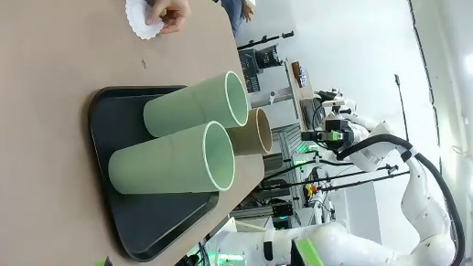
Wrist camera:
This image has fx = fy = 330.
1. what length is the mint cup seen at (190, 160)
Options: 46cm | 10cm | 17cm | 28cm
17cm
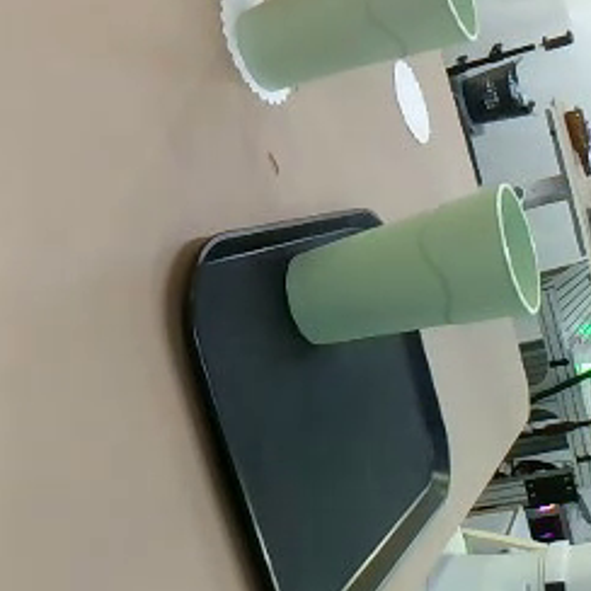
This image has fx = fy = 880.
2. what length is the cup seen at (454, 265)
Options: 17cm | 159cm | 36cm | 75cm
17cm
